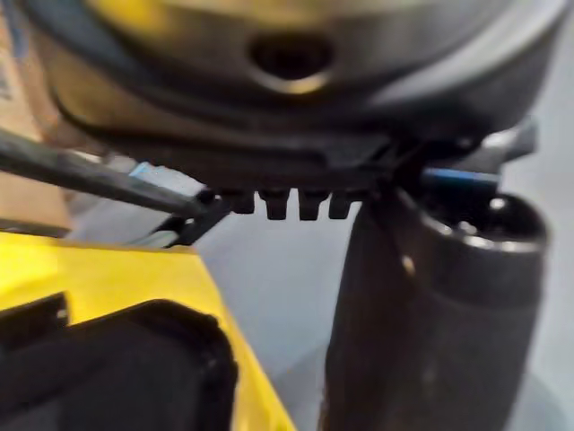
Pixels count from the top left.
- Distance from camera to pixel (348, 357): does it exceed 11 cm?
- no
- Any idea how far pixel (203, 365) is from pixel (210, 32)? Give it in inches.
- 7.9 in
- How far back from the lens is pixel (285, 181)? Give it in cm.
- 7.0 cm
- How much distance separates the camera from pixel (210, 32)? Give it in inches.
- 1.5 in
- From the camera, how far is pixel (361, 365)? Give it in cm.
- 7.9 cm
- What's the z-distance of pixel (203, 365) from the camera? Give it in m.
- 0.187 m
